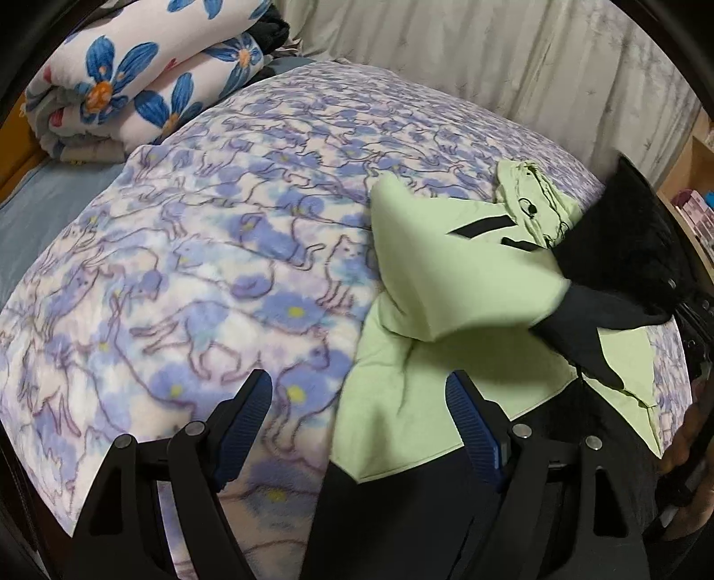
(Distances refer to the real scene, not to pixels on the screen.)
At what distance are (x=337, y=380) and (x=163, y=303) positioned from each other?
167 mm

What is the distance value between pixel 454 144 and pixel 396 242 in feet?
1.469

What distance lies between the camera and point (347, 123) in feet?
1.549

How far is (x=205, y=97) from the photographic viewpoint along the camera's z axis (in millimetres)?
427

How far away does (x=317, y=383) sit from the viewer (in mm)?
199

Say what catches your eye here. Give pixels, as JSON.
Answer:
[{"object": "rolled floral quilt", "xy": [133, 84]}]

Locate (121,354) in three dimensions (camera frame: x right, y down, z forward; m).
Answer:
(-0.191, 0.043, 0.160)

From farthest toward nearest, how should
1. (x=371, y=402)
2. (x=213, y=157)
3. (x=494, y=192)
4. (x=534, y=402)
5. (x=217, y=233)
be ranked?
(x=494, y=192) → (x=213, y=157) → (x=217, y=233) → (x=534, y=402) → (x=371, y=402)

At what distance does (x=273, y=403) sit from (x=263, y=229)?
0.570 feet

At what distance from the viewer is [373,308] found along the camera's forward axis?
0.776 ft

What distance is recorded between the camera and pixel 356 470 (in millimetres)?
150

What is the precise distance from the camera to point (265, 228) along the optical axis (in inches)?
10.55

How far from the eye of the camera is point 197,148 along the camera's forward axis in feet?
1.129

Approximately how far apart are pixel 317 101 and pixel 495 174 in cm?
43.0

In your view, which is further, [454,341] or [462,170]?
[462,170]

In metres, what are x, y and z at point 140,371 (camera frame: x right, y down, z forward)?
(-0.165, 0.053, 0.159)

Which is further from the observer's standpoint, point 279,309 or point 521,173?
point 521,173

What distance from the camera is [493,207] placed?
381mm
